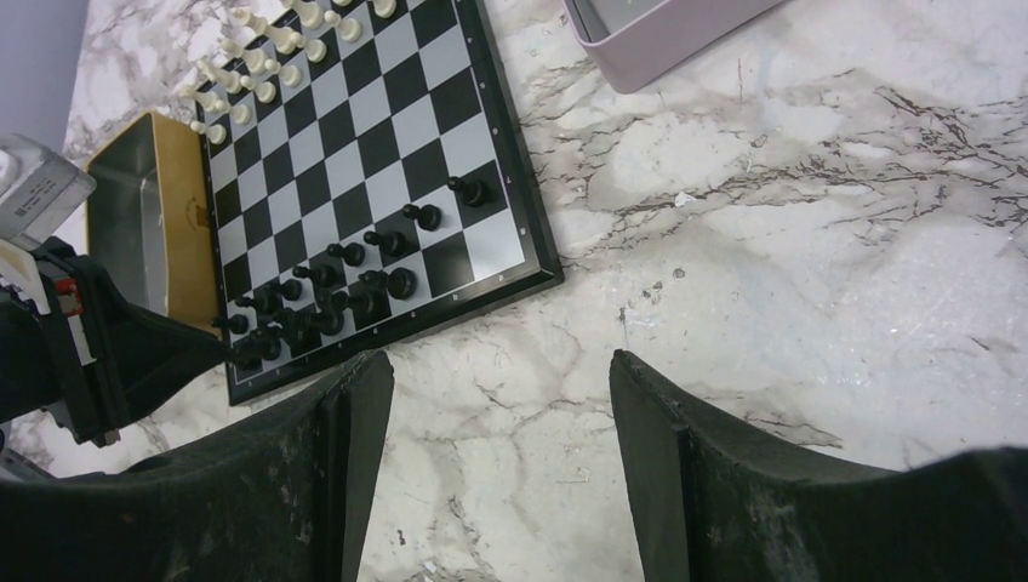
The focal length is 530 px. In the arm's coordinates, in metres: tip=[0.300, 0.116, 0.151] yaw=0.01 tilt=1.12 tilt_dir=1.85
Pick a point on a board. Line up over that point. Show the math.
Board: at (394, 120)
Spot straight below the gripper: (636, 372)
Gap right in the image: about -0.144 m
Gap up in the image: about 0.163 m
Image right, in the arm's axes = (cos(yaw), sin(yaw)) = (cos(0.01), sin(0.01)) = (1.000, 0.010)
Image up, in the arm's axes = (-sin(yaw), cos(yaw)) = (-0.010, 1.000)
Move = gap right * image right + gap up * image up = -0.144 * (1.000, 0.010) + 0.163 * (-0.010, 1.000) = (-0.146, 0.162) m
New position = tip + move = (0.300, 0.116) + (-0.146, 0.162) = (0.154, 0.278) m
Length of the move = sqrt((-0.146)^2 + 0.162^2) = 0.218 m
Lined up before the move (within 0.02 m)? 0.218 >= 0.02, so no
